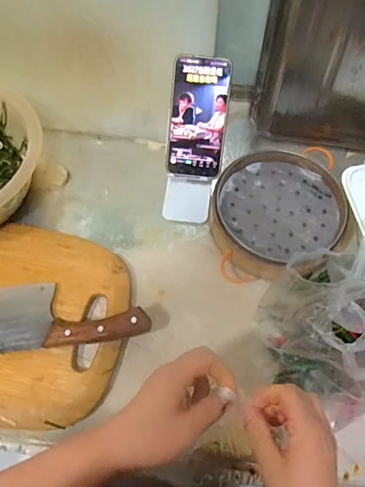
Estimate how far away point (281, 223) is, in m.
0.54
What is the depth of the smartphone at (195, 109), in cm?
52.8
